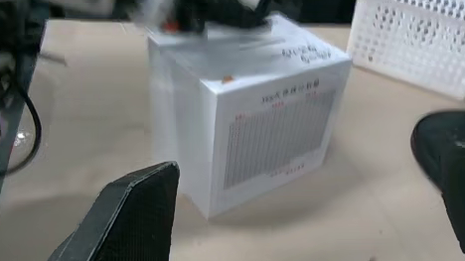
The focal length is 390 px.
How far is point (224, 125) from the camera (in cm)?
34.0
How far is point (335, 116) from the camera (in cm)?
44.7
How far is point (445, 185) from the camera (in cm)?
9.7
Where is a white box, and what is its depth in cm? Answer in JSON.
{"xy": [245, 103], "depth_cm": 34.4}
